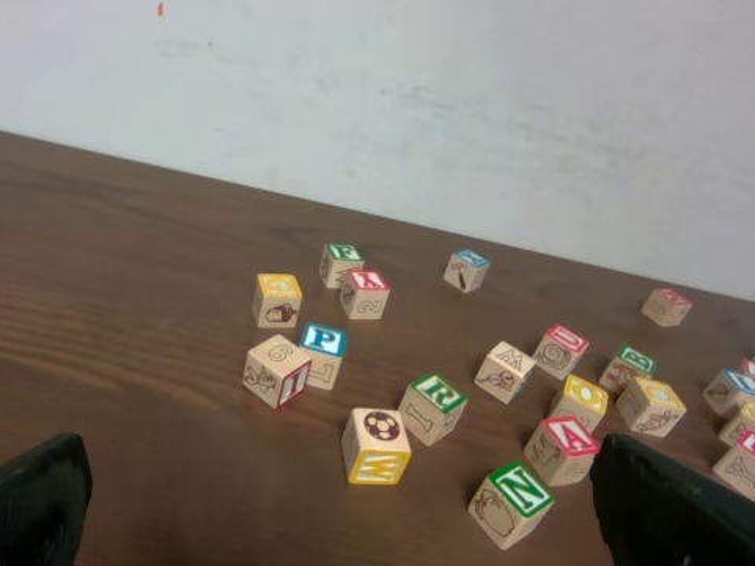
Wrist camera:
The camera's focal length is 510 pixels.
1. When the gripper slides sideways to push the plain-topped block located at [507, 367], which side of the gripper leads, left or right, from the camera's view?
Right.
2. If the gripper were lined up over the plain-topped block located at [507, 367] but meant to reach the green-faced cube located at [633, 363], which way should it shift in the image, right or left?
Right.
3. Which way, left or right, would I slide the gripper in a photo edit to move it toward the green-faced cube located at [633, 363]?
Right.
